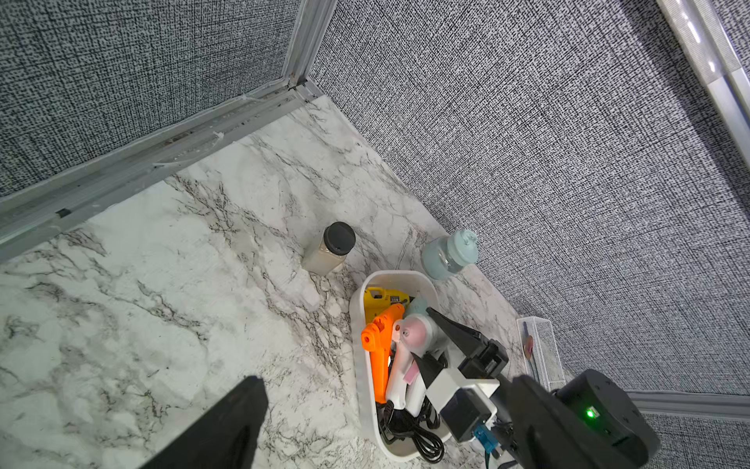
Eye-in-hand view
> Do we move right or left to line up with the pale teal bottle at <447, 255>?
Right
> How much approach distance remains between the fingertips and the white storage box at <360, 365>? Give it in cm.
19.9 centimetres
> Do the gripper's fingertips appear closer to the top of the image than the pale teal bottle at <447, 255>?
No
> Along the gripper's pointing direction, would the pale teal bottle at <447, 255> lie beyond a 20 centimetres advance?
Yes
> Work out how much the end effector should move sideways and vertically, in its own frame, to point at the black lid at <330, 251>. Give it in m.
0.071 metres to the left / 0.087 metres down
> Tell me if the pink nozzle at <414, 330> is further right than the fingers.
Yes
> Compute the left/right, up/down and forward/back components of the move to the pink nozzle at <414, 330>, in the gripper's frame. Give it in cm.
3.9 centimetres to the right / 15.5 centimetres down / 18.2 centimetres forward
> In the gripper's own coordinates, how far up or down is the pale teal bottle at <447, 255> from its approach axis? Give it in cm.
17.2 centimetres down
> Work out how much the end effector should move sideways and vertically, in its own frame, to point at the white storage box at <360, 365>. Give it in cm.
3.3 centimetres to the left / 23.5 centimetres down
